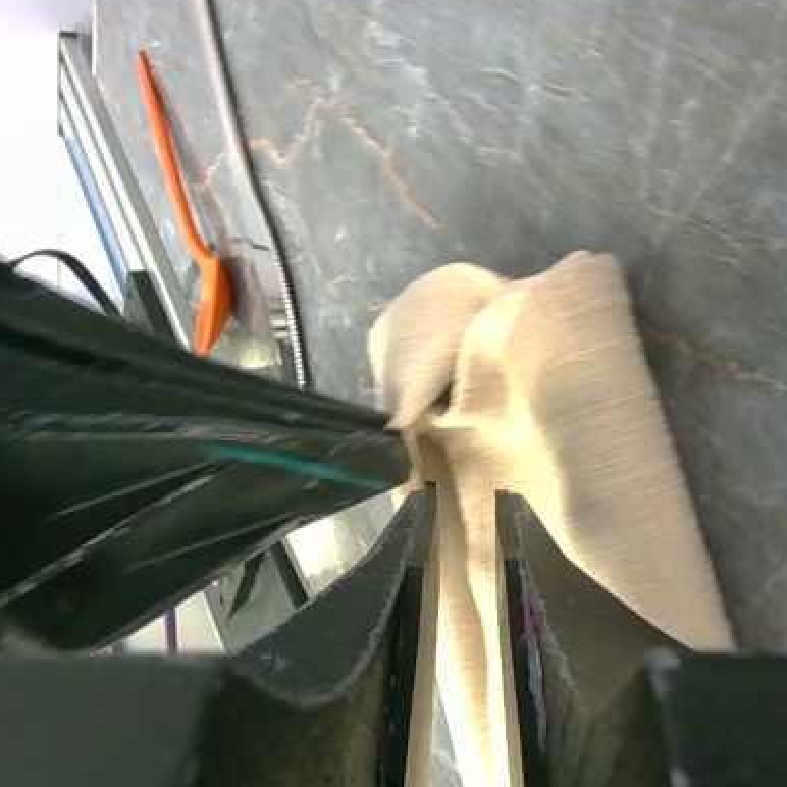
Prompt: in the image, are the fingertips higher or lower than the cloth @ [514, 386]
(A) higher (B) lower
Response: B

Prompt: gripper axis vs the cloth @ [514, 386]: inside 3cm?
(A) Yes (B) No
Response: A

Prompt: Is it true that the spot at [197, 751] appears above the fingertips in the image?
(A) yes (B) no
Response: B

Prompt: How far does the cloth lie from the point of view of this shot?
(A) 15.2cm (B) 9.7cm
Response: A

